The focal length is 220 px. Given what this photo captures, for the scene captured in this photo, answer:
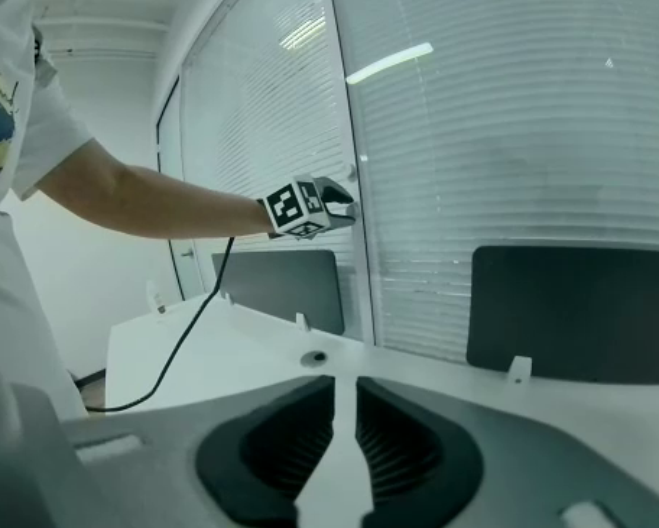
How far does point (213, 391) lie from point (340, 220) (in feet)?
1.56

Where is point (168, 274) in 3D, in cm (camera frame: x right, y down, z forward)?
(-170.1, 9.8, 201.6)

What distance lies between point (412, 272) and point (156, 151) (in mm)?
2706

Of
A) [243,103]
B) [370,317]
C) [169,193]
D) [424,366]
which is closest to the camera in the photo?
[169,193]

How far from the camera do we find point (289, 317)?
2.336 feet

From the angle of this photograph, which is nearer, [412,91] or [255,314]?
[412,91]

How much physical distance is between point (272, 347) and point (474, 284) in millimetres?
529

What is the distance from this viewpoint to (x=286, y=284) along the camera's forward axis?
2.226 feet

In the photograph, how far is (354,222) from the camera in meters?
0.47

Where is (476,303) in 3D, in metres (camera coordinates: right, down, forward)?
(0.258, 0.068, 0.332)

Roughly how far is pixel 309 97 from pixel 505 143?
480 mm

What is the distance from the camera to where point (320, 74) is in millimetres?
464

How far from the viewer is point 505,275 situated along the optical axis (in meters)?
0.29

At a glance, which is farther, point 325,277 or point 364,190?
point 325,277

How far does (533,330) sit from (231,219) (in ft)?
1.74

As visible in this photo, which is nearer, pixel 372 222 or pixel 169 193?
pixel 169 193

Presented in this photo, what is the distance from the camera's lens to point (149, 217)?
235 mm

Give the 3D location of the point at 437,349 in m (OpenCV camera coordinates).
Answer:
(0.237, 0.189, 0.427)

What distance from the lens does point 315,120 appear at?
507 mm

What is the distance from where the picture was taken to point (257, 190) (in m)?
0.73

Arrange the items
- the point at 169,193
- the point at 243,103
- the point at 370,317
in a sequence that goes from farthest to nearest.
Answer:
the point at 243,103 → the point at 370,317 → the point at 169,193

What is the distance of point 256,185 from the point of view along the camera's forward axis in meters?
0.73

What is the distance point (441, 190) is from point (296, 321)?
547 mm
